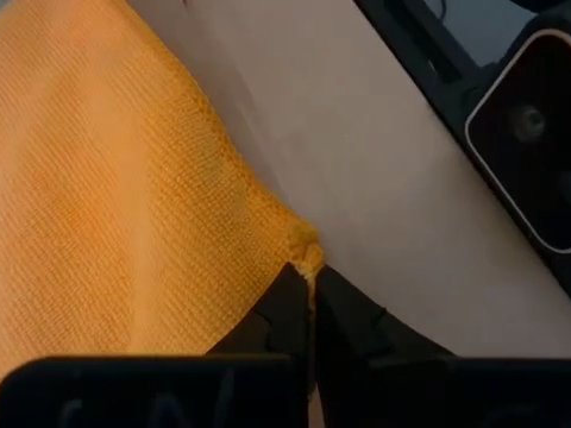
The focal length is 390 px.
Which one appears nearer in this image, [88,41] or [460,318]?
[460,318]

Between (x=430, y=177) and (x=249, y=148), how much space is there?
2.42 inches

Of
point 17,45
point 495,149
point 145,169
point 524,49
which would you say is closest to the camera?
point 524,49

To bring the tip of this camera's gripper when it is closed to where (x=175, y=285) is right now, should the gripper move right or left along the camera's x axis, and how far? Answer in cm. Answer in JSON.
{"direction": "left", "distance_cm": 4.1}

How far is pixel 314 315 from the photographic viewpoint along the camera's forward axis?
0.087 meters

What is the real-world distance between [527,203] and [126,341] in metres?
0.122

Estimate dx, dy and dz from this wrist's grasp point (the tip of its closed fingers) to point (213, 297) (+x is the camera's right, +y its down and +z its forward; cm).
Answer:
(-2.9, 0.4, 0.4)

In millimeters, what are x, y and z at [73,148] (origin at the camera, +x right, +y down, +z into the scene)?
(-79, -24, 141)

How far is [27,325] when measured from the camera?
125 millimetres

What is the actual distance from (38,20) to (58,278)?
107mm

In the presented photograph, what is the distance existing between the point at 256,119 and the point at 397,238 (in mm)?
64

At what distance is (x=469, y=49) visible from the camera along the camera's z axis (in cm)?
13.1

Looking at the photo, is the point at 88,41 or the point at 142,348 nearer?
the point at 142,348

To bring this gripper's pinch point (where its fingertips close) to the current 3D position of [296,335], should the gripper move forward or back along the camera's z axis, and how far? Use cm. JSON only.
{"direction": "back", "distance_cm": 4.5}

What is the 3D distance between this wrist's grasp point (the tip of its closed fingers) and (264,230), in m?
0.023

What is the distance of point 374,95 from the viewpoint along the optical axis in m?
0.136

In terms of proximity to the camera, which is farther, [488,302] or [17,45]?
[17,45]

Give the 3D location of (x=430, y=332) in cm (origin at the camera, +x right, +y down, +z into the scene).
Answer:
(4.2, 3.4, 11.1)

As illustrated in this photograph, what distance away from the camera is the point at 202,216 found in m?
0.119

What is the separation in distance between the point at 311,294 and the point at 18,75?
0.498ft

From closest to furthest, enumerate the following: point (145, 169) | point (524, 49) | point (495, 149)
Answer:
point (524, 49)
point (495, 149)
point (145, 169)

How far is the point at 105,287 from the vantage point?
0.411 feet

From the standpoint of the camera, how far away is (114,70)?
5.48 inches

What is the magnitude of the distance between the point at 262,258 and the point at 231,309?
0.058 feet

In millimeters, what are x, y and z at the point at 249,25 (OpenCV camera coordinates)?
(-14, -74, 152)

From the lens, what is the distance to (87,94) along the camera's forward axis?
0.144m

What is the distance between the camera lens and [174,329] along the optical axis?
0.370ft
